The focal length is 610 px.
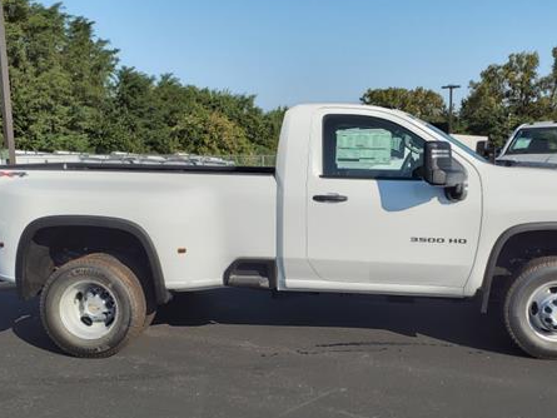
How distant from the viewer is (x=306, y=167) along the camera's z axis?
4729mm

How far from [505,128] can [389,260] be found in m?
41.7

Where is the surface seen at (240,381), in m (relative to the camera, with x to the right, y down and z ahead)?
(-0.27, 1.26, 4.43)

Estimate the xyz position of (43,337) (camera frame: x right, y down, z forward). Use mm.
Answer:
(-2116, 1158, 5572)

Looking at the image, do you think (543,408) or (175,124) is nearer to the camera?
(543,408)

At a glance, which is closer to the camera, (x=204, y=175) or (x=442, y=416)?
(x=442, y=416)

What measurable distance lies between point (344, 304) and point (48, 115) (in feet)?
79.3

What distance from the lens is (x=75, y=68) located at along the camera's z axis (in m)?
32.9

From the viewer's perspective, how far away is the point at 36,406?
4.07 m

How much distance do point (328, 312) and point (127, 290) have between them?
7.23 feet

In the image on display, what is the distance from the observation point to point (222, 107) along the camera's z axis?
144 feet

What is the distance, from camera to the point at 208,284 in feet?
16.1

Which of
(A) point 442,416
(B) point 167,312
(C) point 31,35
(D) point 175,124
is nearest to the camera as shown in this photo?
(A) point 442,416

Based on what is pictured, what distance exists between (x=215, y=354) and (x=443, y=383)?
1851 mm

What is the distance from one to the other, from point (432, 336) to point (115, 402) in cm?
280

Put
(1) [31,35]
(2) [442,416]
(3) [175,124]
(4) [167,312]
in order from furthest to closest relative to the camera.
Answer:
(3) [175,124], (1) [31,35], (4) [167,312], (2) [442,416]

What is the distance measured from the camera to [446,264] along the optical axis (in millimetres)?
4633

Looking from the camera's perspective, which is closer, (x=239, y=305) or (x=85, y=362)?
(x=85, y=362)

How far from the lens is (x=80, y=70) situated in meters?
33.2

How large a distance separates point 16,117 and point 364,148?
983 inches

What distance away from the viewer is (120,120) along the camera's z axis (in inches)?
1348

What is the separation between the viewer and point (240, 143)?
41861mm

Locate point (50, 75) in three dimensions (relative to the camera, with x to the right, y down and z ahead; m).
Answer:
(-10.21, -5.98, 28.11)
